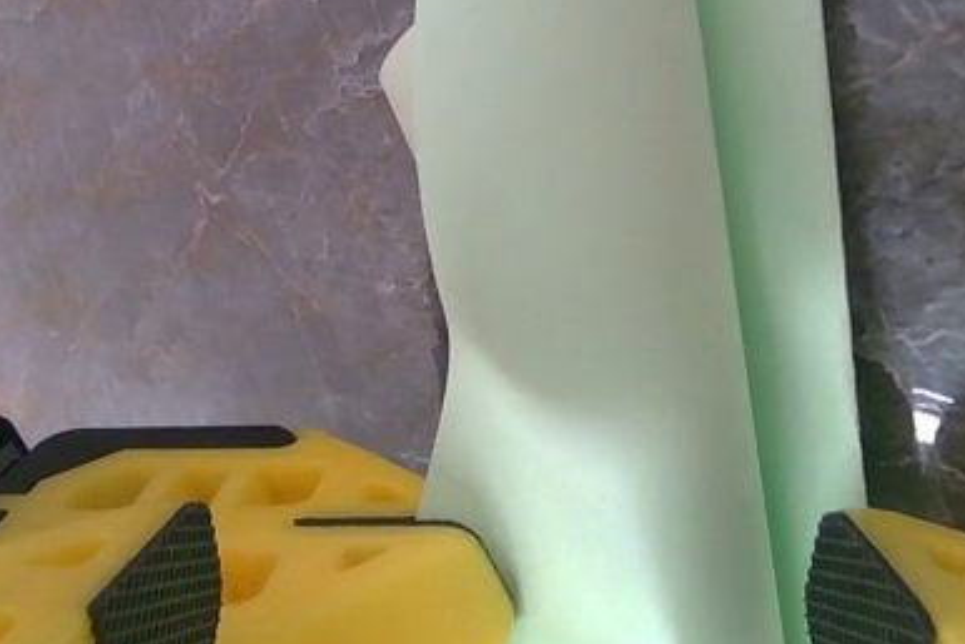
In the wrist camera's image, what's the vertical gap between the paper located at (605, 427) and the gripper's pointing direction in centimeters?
Up 0.8 cm.
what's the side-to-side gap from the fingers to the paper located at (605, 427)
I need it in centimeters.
Right 0.9 cm.
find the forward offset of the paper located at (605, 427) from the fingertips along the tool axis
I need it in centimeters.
0.8 cm.
